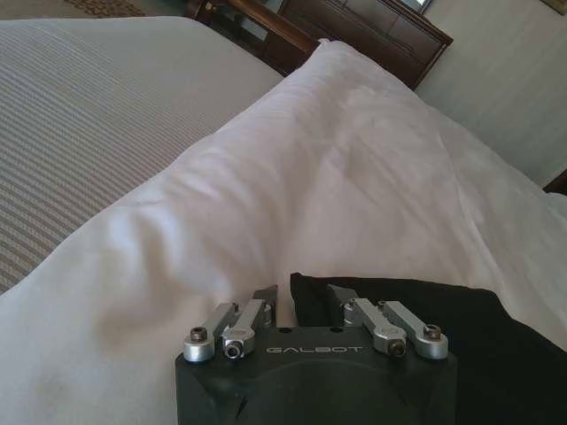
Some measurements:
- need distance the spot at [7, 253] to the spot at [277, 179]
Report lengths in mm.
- 253 mm
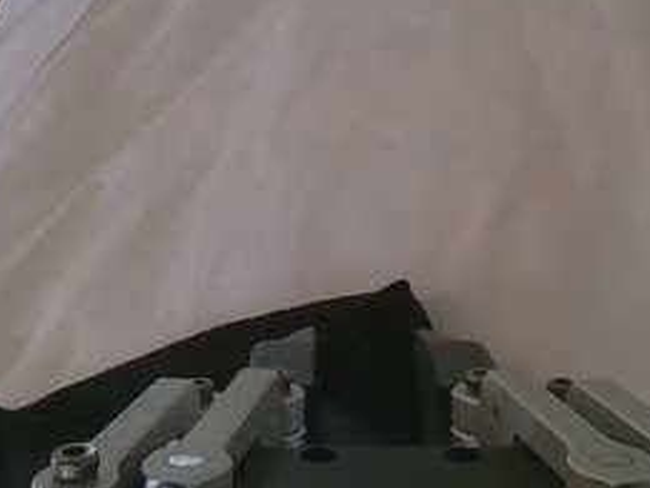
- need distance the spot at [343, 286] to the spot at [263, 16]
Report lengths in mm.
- 245 mm
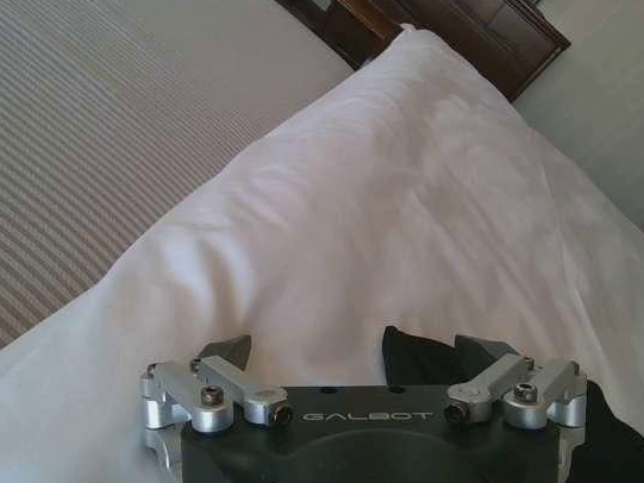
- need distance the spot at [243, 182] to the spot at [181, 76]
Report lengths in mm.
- 399 mm
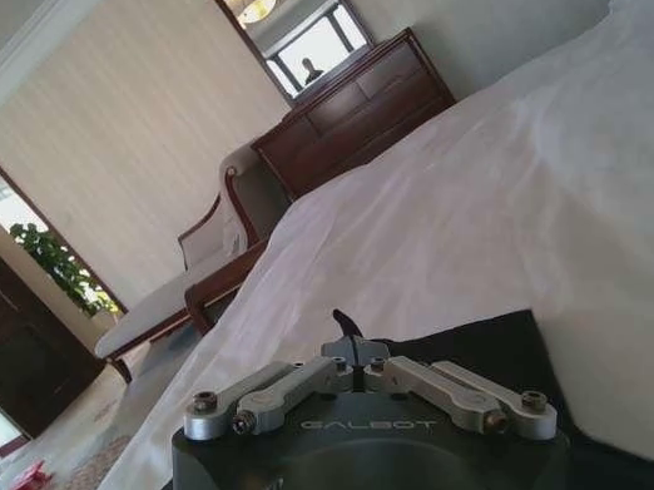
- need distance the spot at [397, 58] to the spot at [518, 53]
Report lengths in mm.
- 846 mm
